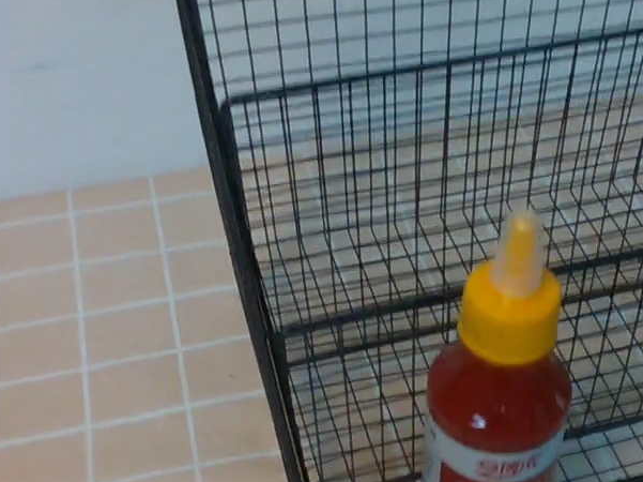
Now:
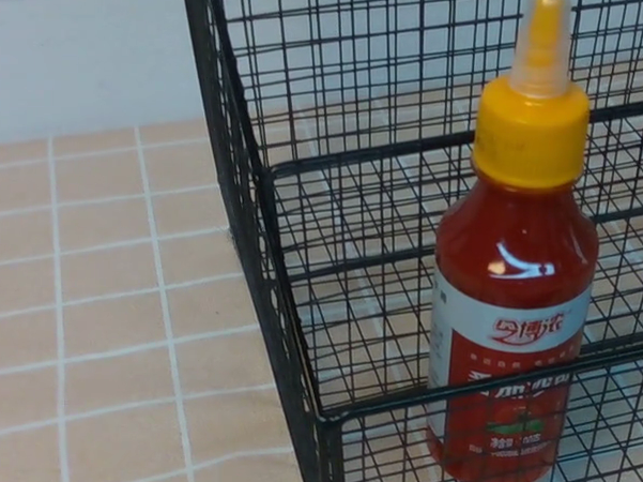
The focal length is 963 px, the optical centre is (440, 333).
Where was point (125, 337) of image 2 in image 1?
[146, 402]
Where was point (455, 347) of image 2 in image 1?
[443, 474]
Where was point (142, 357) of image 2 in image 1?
[162, 422]
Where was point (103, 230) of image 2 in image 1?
[122, 289]
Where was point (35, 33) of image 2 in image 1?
[54, 98]
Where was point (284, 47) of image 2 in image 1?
[289, 103]
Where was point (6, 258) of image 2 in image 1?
[34, 319]
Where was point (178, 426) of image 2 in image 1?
out of view
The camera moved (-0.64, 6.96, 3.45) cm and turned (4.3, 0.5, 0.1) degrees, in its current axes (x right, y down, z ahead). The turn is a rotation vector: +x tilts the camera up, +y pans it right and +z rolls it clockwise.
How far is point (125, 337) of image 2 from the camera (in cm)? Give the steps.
Match in image 1: (146, 402)
Lens distortion: small
With the camera's turn undone = (146, 402) rotated by (-4.3, -0.5, -0.1) degrees = (134, 476)
Disparity in y = 476 - 337 = 139 px
Pixels from centre = 476 - 333 = 143 px
Depth = (focal length · move down - pixels from centre · move ahead) / disparity = (963 · 6.96 - 143 · 3.45) / 139 = (6702.48 - 493.35) / 139 = 6209.13 / 139 = 44.7 cm
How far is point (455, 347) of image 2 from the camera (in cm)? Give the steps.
Match in image 1: (443, 474)
Lens distortion: small
With the camera's turn undone = (443, 474) rotated by (-4.3, -0.5, -0.1) degrees = (435, 549)
Disparity in y = 549 - 347 = 202 px
Pixels from centre = 549 - 333 = 216 px
Depth = (focal length · move down - pixels from centre · move ahead) / disparity = (963 · 6.96 - 216 · 3.45) / 202 = (6702.48 - 745.2) / 202 = 5957.28 / 202 = 29.5 cm
